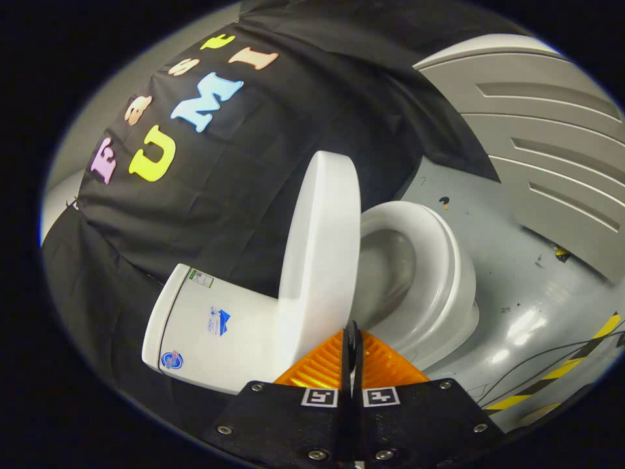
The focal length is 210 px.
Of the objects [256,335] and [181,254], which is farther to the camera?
[181,254]

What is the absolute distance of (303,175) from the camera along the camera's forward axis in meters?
0.975

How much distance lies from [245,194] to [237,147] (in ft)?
0.882

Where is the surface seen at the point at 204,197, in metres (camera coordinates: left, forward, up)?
(0.553, 0.969, 0.212)

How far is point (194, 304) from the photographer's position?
0.400m

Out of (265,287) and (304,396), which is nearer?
(304,396)

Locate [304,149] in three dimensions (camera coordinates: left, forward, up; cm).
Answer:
(5.5, 93.5, 45.6)

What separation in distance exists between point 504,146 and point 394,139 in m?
0.839

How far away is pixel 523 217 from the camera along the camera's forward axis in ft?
1.202

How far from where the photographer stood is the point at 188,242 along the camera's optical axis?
1.011 meters

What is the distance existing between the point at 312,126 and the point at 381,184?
0.484 metres

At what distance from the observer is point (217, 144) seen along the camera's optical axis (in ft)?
2.932

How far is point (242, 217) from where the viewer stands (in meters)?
1.015

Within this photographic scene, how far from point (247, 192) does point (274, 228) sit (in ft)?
0.790

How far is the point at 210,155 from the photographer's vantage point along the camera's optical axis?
35.75 inches

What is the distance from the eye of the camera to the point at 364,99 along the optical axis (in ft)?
2.865

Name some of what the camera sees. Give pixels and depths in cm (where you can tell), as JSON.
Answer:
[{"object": "black cloth wall", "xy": [245, 196], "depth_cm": 98.4}, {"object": "yellow-black striped tape", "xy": [558, 371]}, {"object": "grey floor", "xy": [519, 293], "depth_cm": 35.4}, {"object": "bowl", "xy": [388, 267]}, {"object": "grey slotted panel", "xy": [558, 150]}, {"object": "seat ring", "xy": [447, 274]}]
